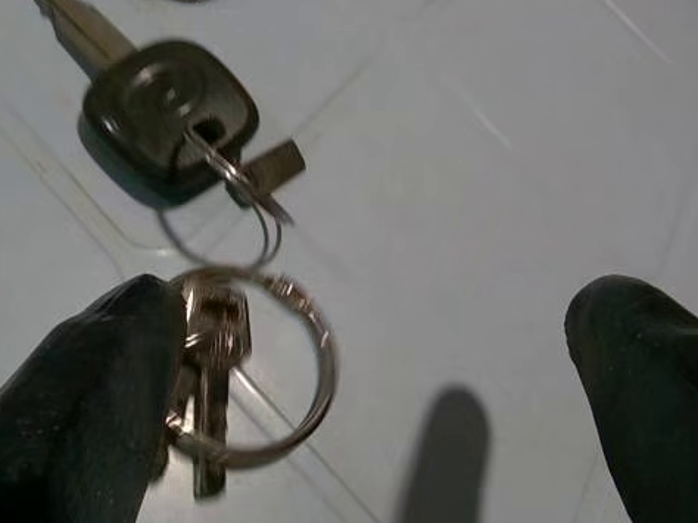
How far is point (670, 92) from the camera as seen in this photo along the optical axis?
227 millimetres

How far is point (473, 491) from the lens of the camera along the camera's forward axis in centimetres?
12.5

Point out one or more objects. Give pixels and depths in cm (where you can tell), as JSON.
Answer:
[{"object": "steel ring", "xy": [237, 371]}, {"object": "black-headed key", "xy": [153, 127], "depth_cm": 11.9}]

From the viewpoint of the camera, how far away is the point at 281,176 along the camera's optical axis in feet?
0.448

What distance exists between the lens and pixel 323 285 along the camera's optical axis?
0.130m

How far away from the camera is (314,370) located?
0.121 meters

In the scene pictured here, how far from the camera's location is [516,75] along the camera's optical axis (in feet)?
0.628

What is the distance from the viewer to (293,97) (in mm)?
149

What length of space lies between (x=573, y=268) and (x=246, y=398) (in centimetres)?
10.0

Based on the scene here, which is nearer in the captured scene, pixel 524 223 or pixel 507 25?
pixel 524 223

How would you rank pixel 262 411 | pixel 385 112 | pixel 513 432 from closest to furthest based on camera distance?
pixel 262 411, pixel 513 432, pixel 385 112

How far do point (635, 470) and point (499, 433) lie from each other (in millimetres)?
52

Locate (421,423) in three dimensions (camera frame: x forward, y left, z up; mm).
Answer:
(126, -15, -34)

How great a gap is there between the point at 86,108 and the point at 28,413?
78mm

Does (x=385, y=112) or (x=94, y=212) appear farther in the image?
(x=385, y=112)

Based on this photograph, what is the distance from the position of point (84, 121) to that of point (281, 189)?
44mm

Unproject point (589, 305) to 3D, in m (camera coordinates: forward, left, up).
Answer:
(0.097, -0.038, -0.007)

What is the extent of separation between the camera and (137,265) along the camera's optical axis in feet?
0.379
